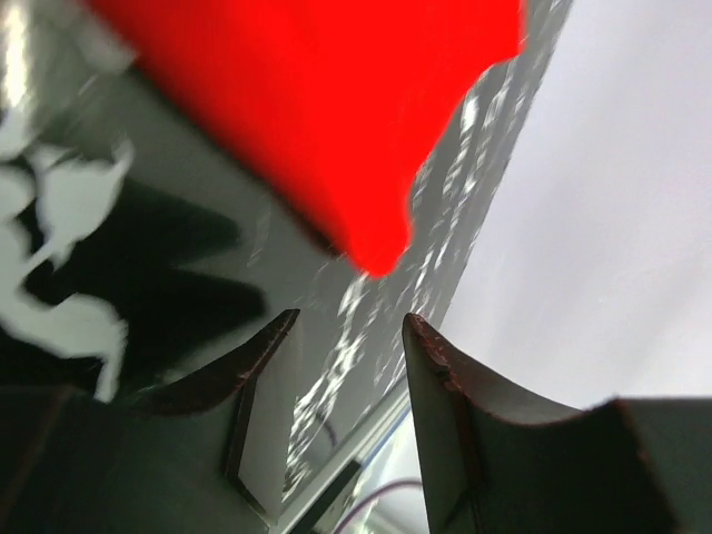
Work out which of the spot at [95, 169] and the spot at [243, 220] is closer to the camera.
the spot at [95, 169]
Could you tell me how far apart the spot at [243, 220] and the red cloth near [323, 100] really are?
3.7 centimetres
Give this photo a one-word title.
Gripper
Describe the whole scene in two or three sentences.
A wrist or gripper camera looks past two dark jaws at a dark, shiny surface with pale marbled streaks. Something bright red with a soft, uneven edge fills much of the top, and a pale, plain area takes up the right side. Black and white shapes are on the left, and a thin purple cord shows near the bottom.
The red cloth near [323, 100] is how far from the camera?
11.0 centimetres
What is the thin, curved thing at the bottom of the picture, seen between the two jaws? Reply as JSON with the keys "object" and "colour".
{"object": "cord", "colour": "purple"}
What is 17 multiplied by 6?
17 multiplied by 6 is 102.
